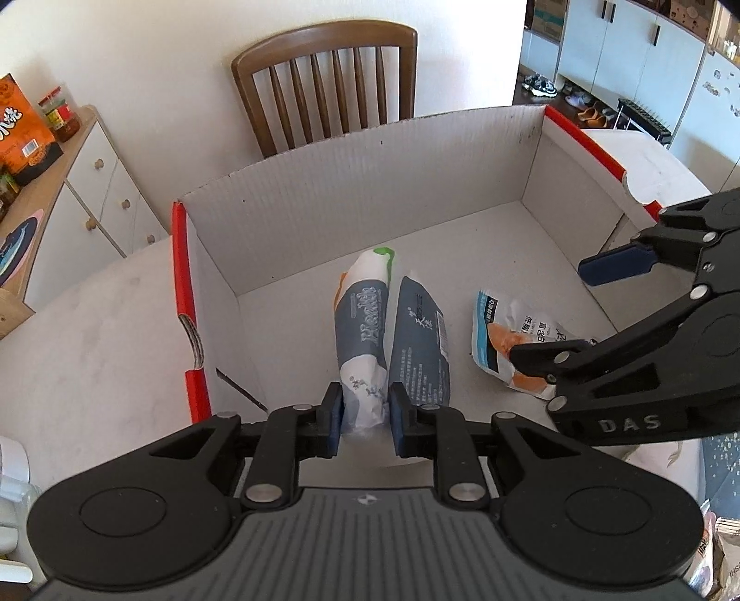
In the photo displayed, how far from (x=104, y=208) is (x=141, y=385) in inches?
22.78

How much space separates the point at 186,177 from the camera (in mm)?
866

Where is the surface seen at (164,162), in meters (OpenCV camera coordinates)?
(-0.564, -0.408, 0.795)

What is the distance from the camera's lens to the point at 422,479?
0.625 feet

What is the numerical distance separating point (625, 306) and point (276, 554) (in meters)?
0.276

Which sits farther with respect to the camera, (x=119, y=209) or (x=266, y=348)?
(x=119, y=209)

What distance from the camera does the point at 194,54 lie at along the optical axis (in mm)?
591

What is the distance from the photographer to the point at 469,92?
0.983 m

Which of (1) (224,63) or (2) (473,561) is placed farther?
(1) (224,63)

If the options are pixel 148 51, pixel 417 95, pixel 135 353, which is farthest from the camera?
pixel 417 95

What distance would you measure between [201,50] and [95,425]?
82.9 cm

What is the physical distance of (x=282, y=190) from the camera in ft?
0.674

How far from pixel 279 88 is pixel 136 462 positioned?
914 millimetres

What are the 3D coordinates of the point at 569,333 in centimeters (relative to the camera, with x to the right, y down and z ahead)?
(15.5, 2.0, 23.1)

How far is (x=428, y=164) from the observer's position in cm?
22.9

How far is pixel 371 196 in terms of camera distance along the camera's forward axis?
23.7 cm

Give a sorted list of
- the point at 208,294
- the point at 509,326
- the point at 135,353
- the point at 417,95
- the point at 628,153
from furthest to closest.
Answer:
the point at 417,95
the point at 628,153
the point at 135,353
the point at 509,326
the point at 208,294

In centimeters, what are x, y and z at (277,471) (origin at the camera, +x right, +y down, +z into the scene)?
(-1.9, 3.5, 6.7)

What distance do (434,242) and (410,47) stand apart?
2.300 feet

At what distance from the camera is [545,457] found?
75mm

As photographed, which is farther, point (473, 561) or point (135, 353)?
point (135, 353)

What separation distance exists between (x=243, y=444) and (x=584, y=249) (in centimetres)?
27.7

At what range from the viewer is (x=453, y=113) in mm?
200
